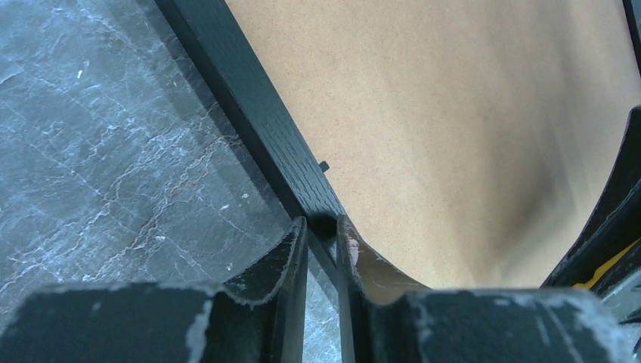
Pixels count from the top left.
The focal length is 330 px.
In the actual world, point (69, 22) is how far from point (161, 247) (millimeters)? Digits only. 96
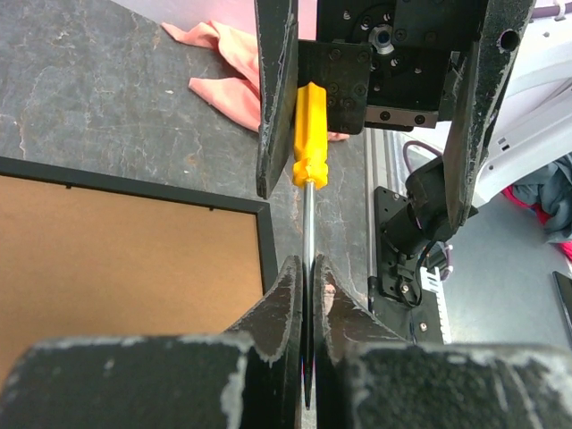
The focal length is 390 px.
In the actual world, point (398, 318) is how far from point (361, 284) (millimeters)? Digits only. 64
